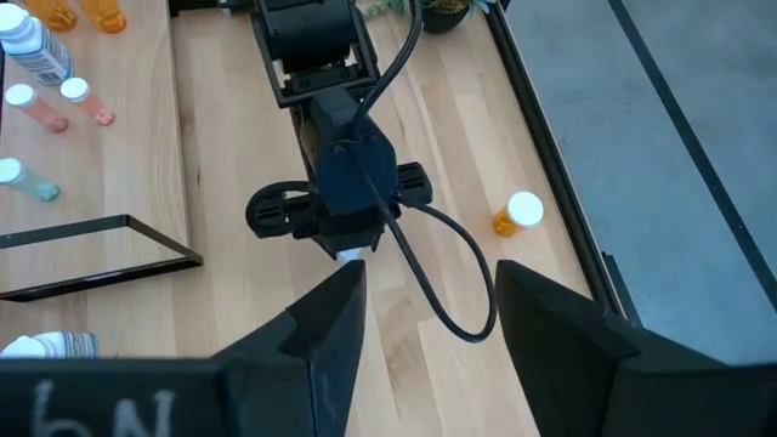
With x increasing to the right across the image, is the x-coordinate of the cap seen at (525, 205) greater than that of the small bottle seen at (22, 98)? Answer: yes
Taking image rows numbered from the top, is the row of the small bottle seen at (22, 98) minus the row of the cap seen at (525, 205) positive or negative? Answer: negative
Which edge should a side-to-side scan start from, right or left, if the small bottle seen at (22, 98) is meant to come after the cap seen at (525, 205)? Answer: right
